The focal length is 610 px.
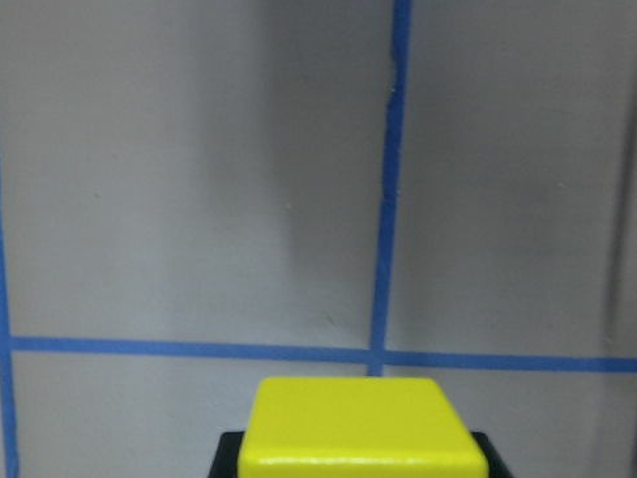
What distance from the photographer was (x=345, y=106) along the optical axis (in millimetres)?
360

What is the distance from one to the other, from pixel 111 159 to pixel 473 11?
225 mm

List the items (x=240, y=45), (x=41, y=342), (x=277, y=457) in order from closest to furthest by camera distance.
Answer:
(x=277, y=457) < (x=240, y=45) < (x=41, y=342)

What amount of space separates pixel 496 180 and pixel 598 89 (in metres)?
0.076

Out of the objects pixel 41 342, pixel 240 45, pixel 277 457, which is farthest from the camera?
pixel 41 342

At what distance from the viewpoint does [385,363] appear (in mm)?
390

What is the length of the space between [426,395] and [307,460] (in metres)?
0.044

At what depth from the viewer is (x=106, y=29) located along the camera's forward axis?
1.140 feet

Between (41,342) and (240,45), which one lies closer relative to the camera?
(240,45)

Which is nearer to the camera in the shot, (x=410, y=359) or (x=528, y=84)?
(x=528, y=84)

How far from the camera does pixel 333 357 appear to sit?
38.8 centimetres

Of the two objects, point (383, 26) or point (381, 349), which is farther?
point (381, 349)

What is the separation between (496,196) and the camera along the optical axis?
37.1 cm

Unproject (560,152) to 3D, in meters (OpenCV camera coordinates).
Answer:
(0.143, -0.051, 0.367)

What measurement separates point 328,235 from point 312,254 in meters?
0.015

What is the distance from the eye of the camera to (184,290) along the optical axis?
1.242 ft

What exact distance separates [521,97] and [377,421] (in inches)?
10.73

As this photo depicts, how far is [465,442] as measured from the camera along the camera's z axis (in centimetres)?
13.3

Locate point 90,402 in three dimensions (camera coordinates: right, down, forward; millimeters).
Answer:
(-150, 108, 392)

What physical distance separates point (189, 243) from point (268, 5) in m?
0.145

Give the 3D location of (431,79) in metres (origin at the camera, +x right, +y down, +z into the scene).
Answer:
(0.065, -0.092, 0.358)

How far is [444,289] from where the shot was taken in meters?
0.381

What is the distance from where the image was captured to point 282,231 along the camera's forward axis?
37.3 centimetres
